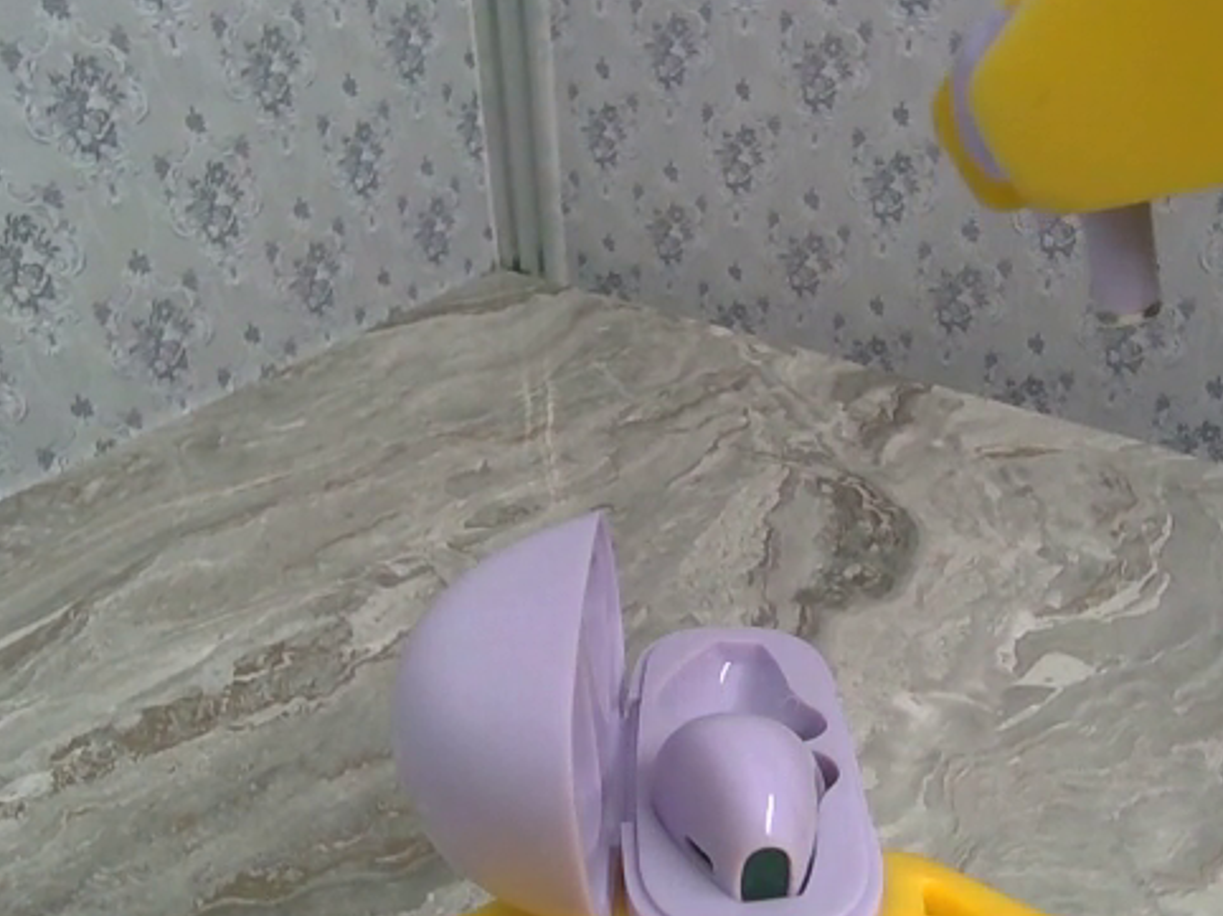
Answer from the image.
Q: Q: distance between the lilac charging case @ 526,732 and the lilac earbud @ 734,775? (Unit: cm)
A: 1.7 centimetres
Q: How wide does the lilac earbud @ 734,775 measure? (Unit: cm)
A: 1.4 centimetres
